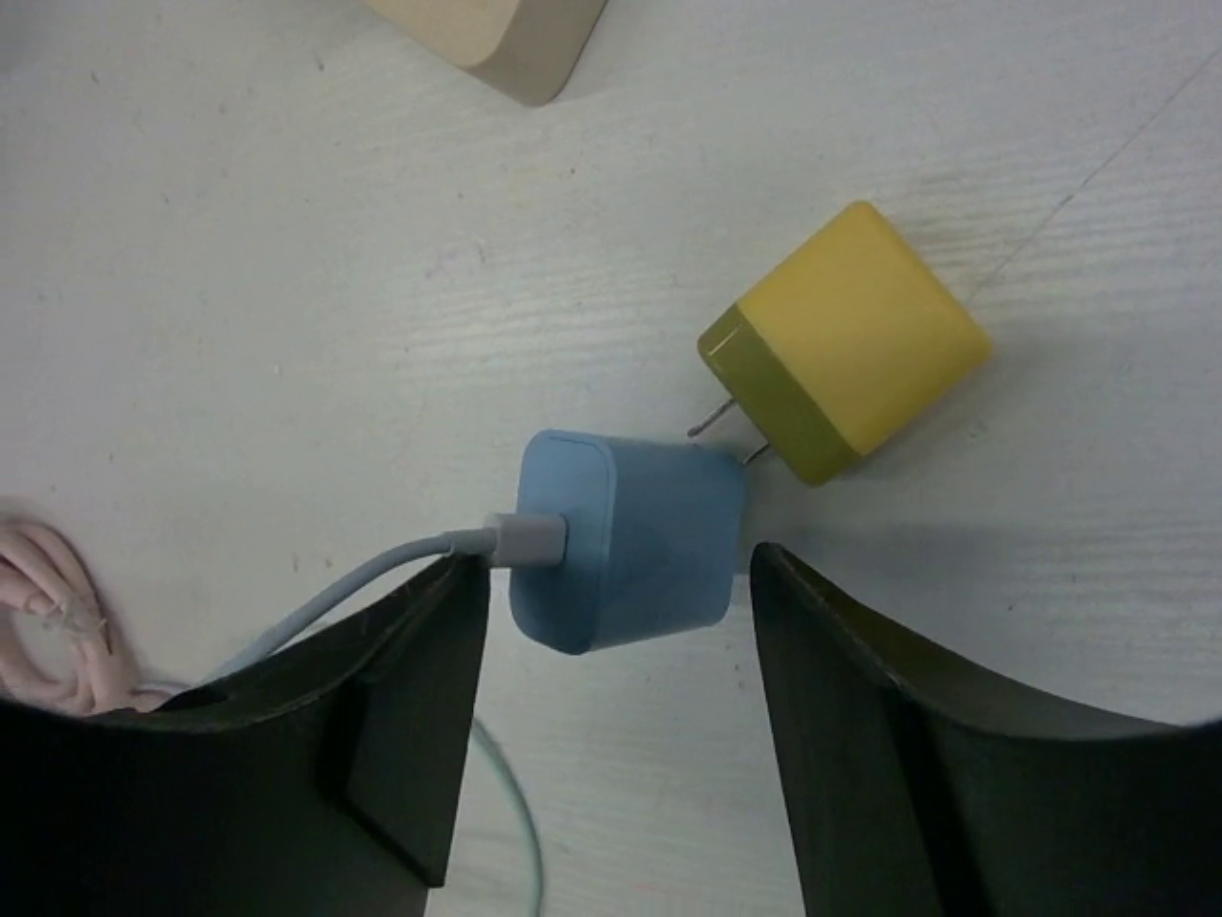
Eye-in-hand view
Question: If a horizontal line swept down the image from its top edge, which would it touch first, the yellow charger at (850,344) or the blue charger at (640,526)?
Answer: the yellow charger

Question: After mirroring the image top-to-bottom, which would appear higher, the blue charger at (640,526) or the yellow charger at (850,344)?
Answer: the blue charger

Question: When the yellow charger at (850,344) and the blue charger at (640,526) are slid together sideways, which edge of the blue charger at (640,526) makes contact, right or left?
Answer: right

Question: If this camera image were flipped horizontally once, which side of the blue charger at (640,526) would the yellow charger at (850,344) be on: right or left?
Answer: left

